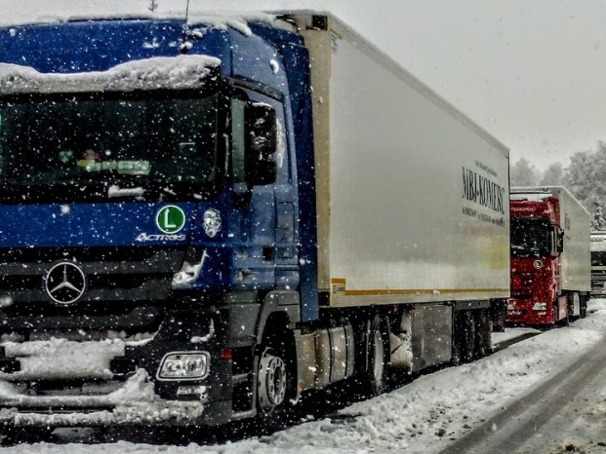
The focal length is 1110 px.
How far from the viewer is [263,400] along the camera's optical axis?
9.59 m

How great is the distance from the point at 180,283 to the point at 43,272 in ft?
3.64

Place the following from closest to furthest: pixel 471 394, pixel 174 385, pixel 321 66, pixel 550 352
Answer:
pixel 174 385, pixel 321 66, pixel 471 394, pixel 550 352

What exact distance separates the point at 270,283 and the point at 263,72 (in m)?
1.86

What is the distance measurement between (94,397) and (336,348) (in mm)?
3873

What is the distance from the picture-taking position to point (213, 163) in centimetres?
876

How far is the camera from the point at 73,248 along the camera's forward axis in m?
8.72

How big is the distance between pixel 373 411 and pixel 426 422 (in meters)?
0.74

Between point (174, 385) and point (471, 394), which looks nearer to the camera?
point (174, 385)

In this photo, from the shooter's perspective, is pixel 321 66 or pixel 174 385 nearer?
pixel 174 385

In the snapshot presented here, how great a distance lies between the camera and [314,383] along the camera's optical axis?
11.1 meters

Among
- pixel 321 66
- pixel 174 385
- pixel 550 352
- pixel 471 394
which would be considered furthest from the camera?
pixel 550 352

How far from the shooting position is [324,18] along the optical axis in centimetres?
1113

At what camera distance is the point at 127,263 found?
8647mm

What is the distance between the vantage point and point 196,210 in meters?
8.63

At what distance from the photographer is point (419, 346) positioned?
599 inches

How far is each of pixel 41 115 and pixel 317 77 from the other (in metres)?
3.09

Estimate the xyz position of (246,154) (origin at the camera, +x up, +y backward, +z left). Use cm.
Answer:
(59, -902, 46)

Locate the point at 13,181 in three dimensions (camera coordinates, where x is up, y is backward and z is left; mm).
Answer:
(363, -8911, 2320)

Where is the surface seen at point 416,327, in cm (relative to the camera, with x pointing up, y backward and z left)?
(-137, -1510, -153)

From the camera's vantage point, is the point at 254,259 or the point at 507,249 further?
the point at 507,249

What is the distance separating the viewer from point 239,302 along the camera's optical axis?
8984 mm

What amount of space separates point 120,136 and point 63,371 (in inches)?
74.8
